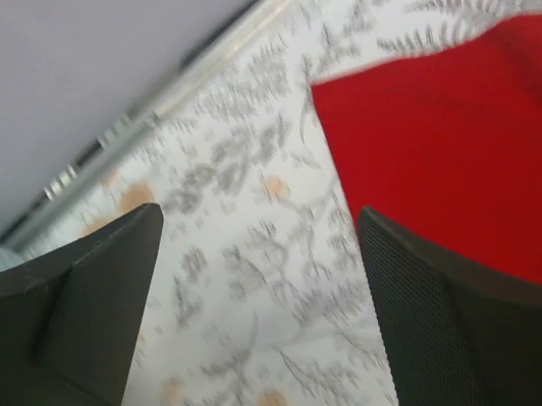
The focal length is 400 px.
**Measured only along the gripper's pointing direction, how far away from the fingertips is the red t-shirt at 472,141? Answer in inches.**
3

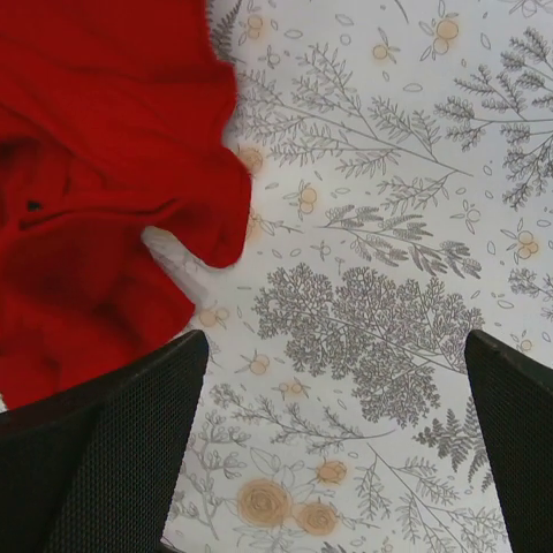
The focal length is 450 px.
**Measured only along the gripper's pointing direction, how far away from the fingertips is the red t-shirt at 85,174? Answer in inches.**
6

